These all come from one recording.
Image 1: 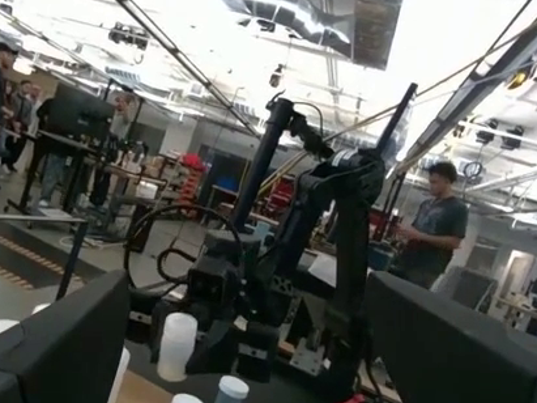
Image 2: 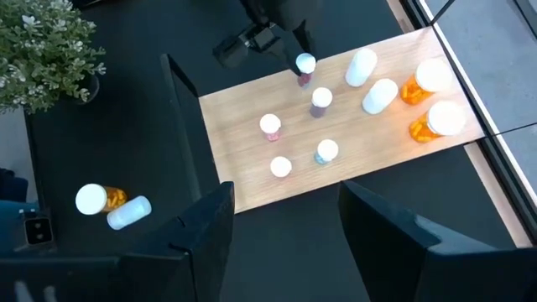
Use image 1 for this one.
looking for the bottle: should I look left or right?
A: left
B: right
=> A
